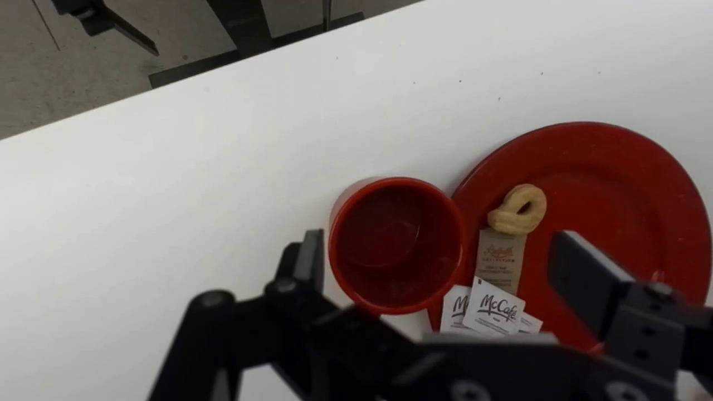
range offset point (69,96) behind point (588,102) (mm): 830
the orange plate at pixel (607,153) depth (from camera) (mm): 341
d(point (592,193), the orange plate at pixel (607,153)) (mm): 37
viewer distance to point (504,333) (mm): 350
